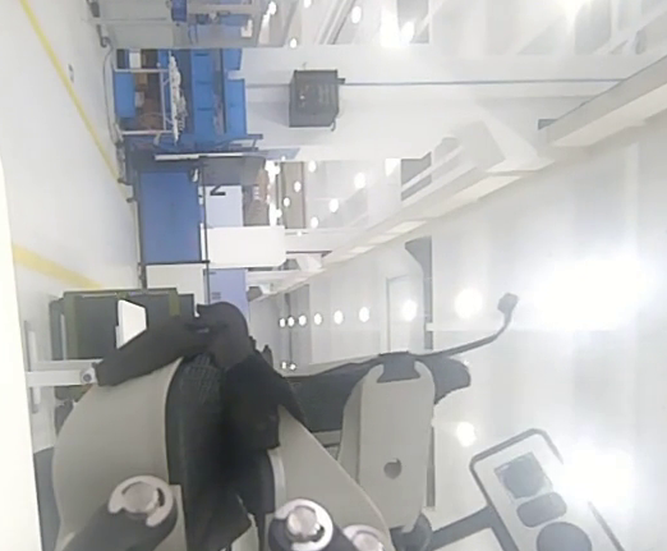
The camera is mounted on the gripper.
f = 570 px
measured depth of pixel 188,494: 0.10 m.
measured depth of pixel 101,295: 3.05 m.
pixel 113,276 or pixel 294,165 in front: Pixel 113,276.
